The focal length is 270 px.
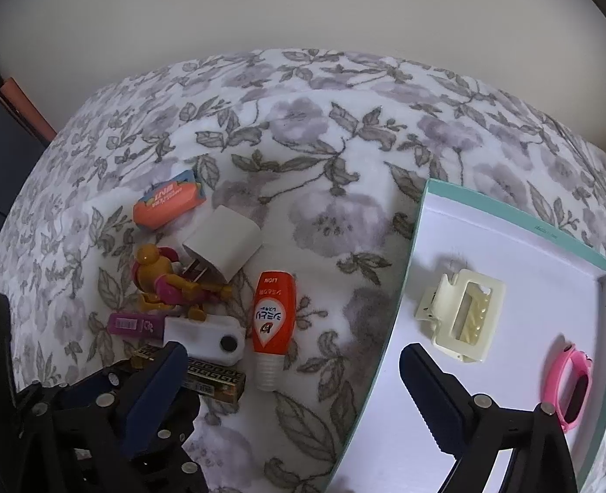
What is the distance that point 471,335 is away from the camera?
0.407 ft

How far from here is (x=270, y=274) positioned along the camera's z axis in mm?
168

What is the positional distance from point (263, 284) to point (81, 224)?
0.883ft

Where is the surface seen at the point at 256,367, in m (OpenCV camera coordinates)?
(-0.028, 0.073, 0.149)

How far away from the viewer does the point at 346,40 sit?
0.990 ft

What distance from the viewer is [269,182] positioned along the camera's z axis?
22.3 cm

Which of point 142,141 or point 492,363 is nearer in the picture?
point 492,363

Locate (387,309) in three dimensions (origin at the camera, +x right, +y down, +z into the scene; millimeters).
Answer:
(56, 40, 166)

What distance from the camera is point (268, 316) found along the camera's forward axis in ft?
0.513

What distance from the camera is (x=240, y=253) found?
17.7 centimetres

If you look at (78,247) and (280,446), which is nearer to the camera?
(280,446)

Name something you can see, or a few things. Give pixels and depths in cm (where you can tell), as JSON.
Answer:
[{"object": "pink band", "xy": [571, 388]}, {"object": "cream hair clip", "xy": [463, 315], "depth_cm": 13.8}, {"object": "teal-rimmed white tray", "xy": [399, 321]}]

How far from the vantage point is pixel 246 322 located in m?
0.176

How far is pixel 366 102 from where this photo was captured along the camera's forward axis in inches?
9.83

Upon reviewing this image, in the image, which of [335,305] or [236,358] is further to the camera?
[335,305]

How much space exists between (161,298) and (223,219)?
0.230 ft

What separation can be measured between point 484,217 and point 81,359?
38.0cm

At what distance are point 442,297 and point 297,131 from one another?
19.5 cm
